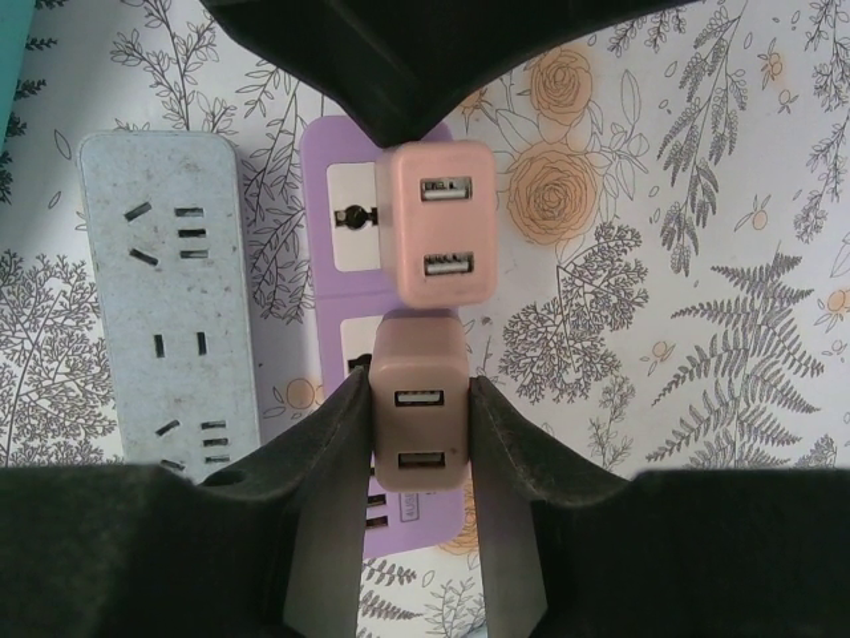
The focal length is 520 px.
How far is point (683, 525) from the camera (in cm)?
3.3
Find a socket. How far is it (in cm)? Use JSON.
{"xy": [161, 192], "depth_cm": 15.4}
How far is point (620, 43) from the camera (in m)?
0.202
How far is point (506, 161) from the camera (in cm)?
20.4
